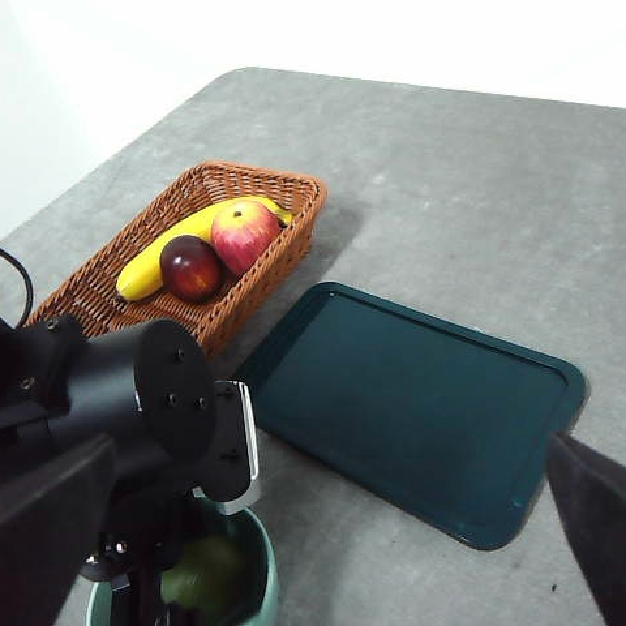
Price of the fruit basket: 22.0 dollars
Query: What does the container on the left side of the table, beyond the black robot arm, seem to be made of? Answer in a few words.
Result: Woven brown wicker or rattan-like strands.
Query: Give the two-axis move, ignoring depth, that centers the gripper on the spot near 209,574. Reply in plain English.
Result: Shift 7.3 cm left and 20.4 cm down.
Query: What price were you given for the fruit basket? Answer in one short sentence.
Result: The fruit basket's price is 22.0 dollars.
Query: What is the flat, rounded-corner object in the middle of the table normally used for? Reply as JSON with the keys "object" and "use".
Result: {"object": "tray", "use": "carrying or serving food and other items"}
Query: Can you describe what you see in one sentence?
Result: A grey table holds a woven basket with a banana, a red apple and a dark plum-like fruit, next to an empty dark green tray, with a black robot arm over a green container in the foreground.
